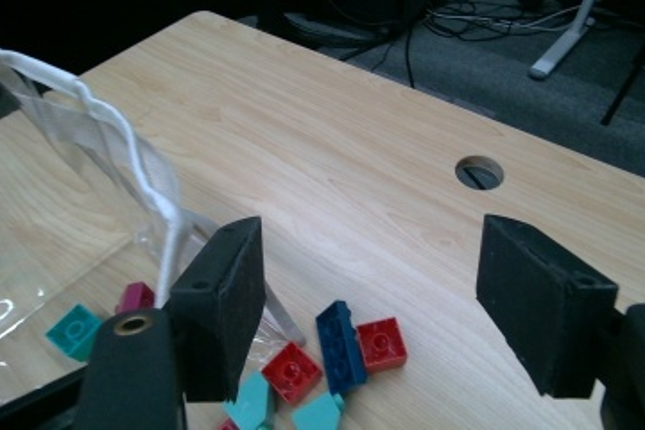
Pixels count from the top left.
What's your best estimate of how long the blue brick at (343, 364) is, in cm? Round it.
6 centimeters
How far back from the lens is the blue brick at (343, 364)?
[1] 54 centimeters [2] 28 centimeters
[2] 28 centimeters
